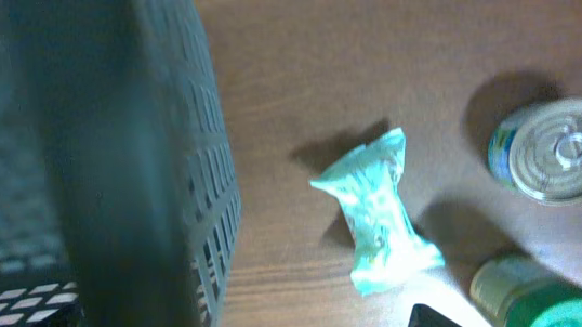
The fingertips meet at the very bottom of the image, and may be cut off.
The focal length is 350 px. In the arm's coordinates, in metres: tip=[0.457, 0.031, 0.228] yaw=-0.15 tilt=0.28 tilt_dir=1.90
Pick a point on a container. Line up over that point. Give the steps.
Container: at (544, 142)
Going straight down, the gripper lands at: (284, 186)
Error right in the picture ≈ 0.193 m
Error up in the picture ≈ 0.044 m
Picture right, in the arm's axes = (cos(yaw), sin(yaw)) = (cos(-0.15), sin(-0.15)) = (0.989, -0.149)
Picture up, in the arm's axes = (-sin(yaw), cos(yaw)) = (0.149, 0.989)
Move = error right × picture right + error up × picture up = 0.193 × (0.989, -0.149) + 0.044 × (0.149, 0.989) = (0.197, 0.015) m
Target = tip + move = (0.457, 0.031) + (0.197, 0.015) = (0.654, 0.046) m
Length of the move = √(0.197² + 0.015²) = 0.198 m
Lined up before the move (within 0.02 m)? 0.198 ≥ 0.02, so no
